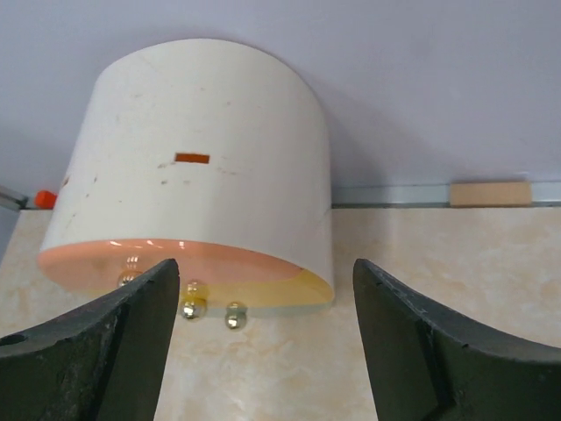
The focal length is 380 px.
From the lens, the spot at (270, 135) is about 27.3 centimeters away.
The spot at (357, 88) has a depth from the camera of 30.1 centimeters.
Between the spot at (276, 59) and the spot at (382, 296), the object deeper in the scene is the spot at (276, 59).
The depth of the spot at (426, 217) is 40.9 centimeters.
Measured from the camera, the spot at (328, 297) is 30.5 centimeters away.
